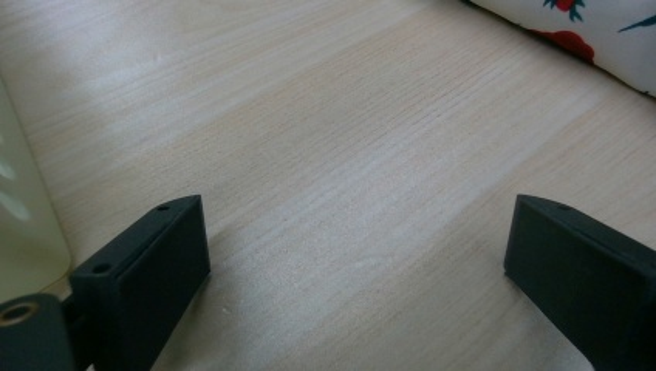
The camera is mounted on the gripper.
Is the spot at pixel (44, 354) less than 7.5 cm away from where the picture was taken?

Yes

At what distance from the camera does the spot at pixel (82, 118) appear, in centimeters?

12.4 cm

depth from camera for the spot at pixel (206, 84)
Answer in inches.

5.2 in

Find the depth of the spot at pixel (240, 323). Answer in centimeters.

9.0 cm

